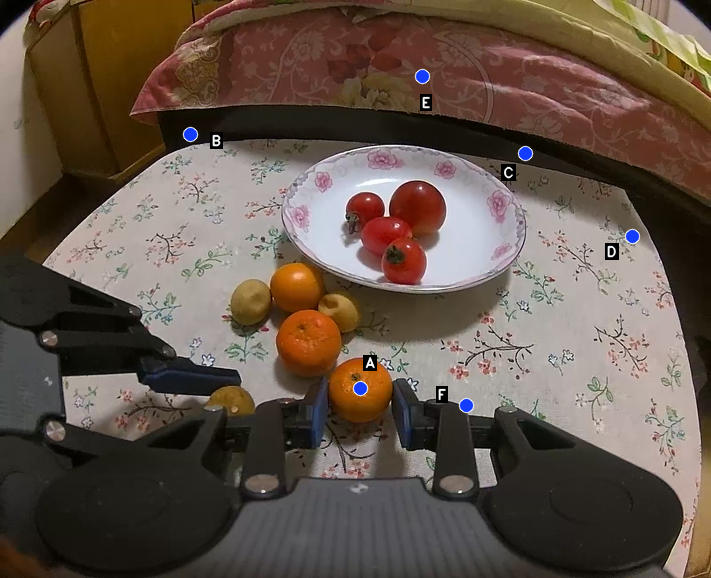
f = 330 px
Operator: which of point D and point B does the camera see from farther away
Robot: Of point D and point B, the one with the larger depth is point B.
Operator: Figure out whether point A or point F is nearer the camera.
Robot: For point F versus point A, closer to the camera is point A.
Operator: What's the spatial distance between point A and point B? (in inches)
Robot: Point A and point B sit about 18.2 inches from each other.
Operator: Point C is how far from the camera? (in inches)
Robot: Point C appears at a camera distance of 11.0 inches.
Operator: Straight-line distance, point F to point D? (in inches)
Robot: A straight line from point F to point D would be 11.1 inches long.
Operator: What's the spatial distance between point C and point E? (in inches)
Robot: Point C and point E are 5.1 inches apart.
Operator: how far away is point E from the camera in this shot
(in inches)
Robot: The camera is separated from point E by 10.5 inches.
